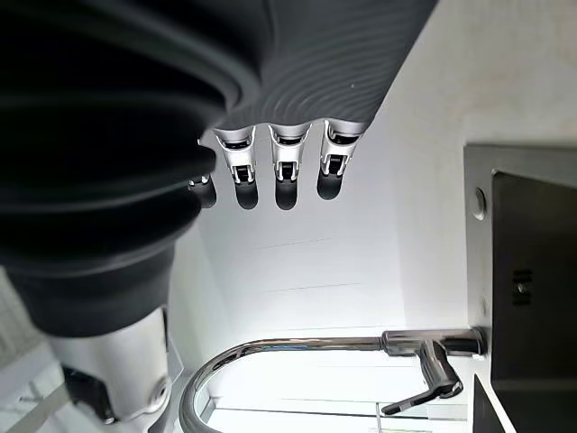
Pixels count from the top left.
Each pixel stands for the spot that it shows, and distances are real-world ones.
1. How distant is point x=189, y=172 from point x=487, y=356? Roughly is fine.
49 cm
2. what is distance of point x=48, y=316 to the camera
Roughly is fine.
6 cm
3. How far away does point x=487, y=356 sit from the point where this was shot? Roughly is fine.
39 cm
